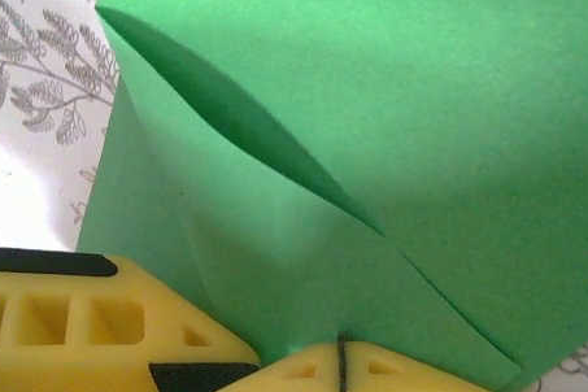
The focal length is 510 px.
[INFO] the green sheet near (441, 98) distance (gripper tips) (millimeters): 54
